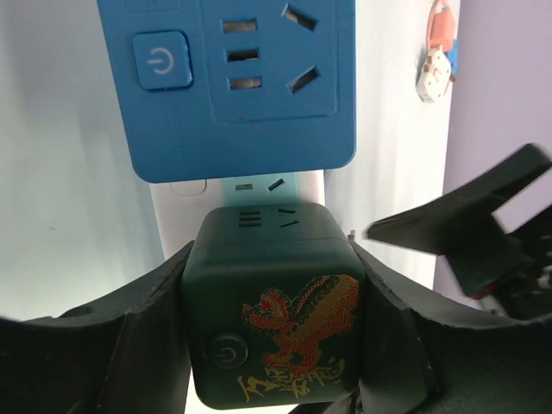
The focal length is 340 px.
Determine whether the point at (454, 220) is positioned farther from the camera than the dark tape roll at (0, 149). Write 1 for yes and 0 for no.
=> This image doesn't seem to have a dark tape roll in it.
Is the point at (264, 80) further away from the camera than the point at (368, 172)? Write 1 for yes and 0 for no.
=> 0
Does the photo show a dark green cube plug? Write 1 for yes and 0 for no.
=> 1
